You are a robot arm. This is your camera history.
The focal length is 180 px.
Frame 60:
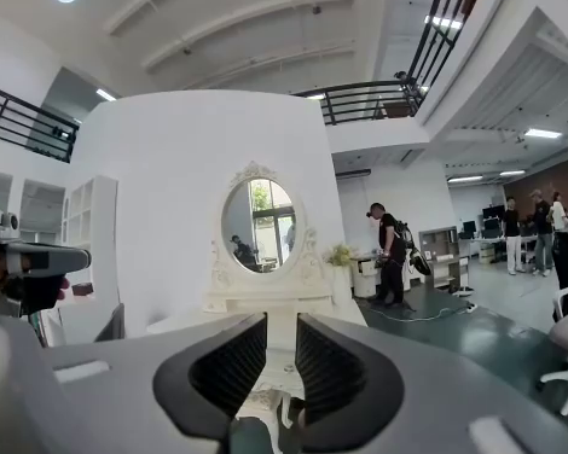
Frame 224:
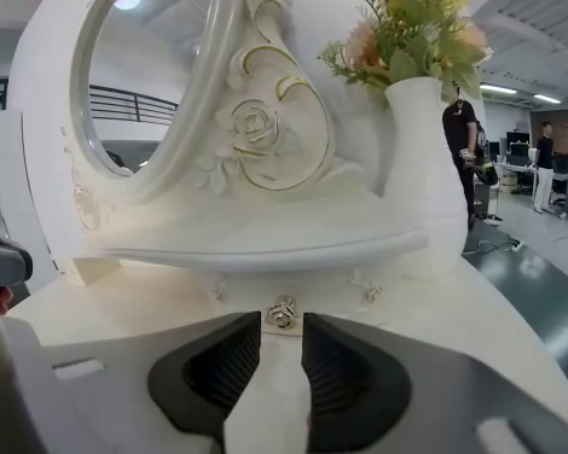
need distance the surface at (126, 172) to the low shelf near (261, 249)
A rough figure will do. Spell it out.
thirty-nine centimetres

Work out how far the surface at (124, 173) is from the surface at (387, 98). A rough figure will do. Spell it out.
forty-eight centimetres

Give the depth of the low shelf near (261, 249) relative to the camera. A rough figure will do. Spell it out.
thirteen centimetres

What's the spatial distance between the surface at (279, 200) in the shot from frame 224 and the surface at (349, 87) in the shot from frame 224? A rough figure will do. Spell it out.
sixteen centimetres

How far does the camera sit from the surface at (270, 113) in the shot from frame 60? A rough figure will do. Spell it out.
one hundred twenty-five centimetres

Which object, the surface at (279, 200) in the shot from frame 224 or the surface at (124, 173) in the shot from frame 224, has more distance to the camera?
the surface at (124, 173) in the shot from frame 224

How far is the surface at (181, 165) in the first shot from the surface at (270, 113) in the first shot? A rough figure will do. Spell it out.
eighty-five centimetres

